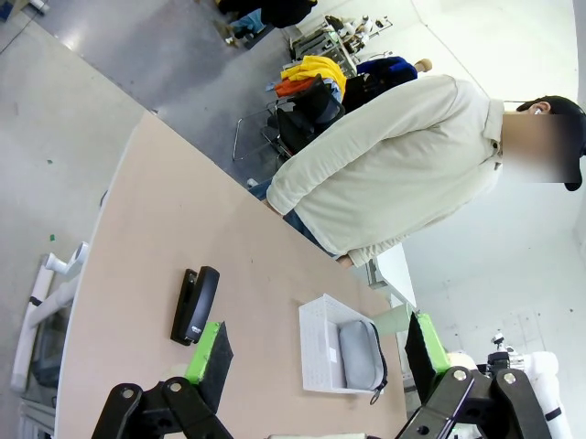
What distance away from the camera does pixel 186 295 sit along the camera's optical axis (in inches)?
19.05

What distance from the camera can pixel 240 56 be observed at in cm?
318.8

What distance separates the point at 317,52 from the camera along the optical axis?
411.1 cm

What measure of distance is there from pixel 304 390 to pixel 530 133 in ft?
2.848

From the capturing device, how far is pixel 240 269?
24.92 inches

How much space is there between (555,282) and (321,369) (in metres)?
3.569

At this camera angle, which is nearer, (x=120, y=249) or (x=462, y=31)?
(x=120, y=249)

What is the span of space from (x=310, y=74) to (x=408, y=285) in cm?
197.5

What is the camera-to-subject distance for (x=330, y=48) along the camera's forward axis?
3847mm

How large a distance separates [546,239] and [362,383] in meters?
3.581

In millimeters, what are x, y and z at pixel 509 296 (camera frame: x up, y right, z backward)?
(-681, 2386, -3210)

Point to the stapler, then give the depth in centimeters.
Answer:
(195, 303), 44.8 centimeters

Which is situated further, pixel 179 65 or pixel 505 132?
pixel 179 65

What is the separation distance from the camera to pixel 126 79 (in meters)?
1.650

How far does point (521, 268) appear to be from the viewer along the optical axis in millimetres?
3247

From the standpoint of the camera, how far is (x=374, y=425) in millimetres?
858

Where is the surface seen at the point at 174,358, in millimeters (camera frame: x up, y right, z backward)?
(-174, -179, -428)

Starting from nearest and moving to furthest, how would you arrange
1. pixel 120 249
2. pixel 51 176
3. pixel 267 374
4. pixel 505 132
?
pixel 120 249 → pixel 267 374 → pixel 505 132 → pixel 51 176
